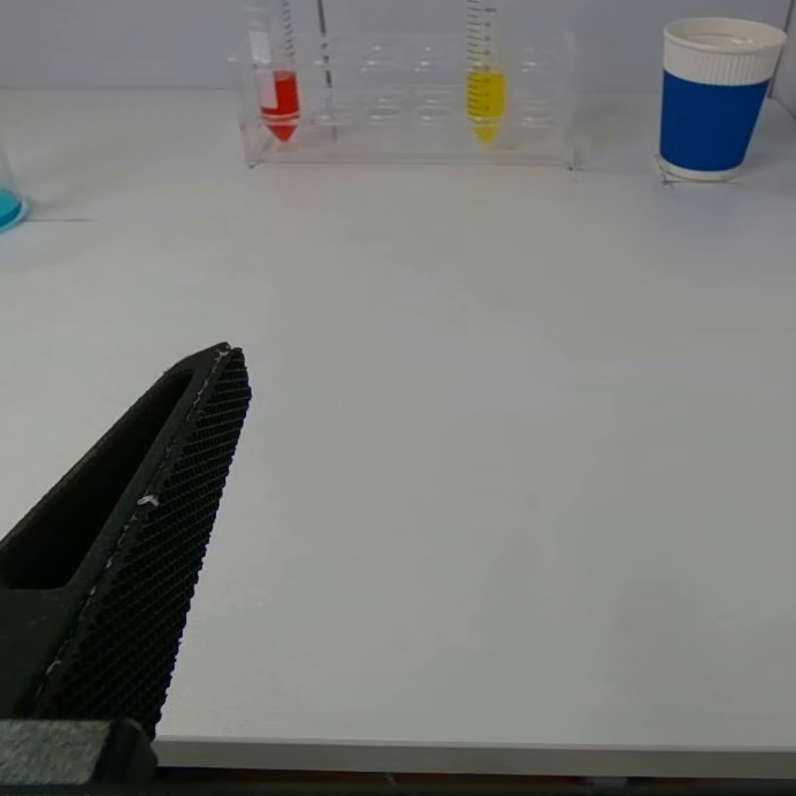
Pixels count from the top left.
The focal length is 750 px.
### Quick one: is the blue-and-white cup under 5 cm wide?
No.

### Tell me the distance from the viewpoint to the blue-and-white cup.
Roughly 46.1 cm.

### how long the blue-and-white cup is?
Roughly 10.9 cm.

